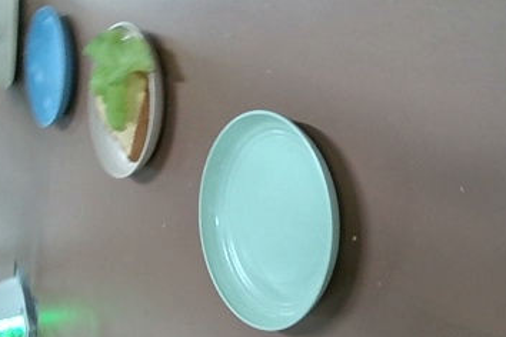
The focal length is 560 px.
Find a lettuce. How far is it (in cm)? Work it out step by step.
Pixel: (117, 54)
Edge pixels: (114, 28), (129, 120)
Size in the image = sqrt((129 - 114)^2 + (120 - 28)^2) = 93 px
Actual size ≈ 11.3 cm
Distance from the camera = focal length * actual size / size in the image = 560 * 11.3 / 93 = 68.0 cm
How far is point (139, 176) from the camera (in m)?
0.744
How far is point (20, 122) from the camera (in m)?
1.172
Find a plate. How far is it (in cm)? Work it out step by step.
Pixel: (266, 197)
Edge pixels: (259, 110), (279, 329)
Size in the image = sqrt((279 - 259)^2 + (329 - 110)^2) = 220 px
Actual size ≈ 19.5 cm
Distance from the camera = focal length * actual size / size in the image = 560 * 19.5 / 220 = 49.6 cm
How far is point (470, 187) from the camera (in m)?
0.362
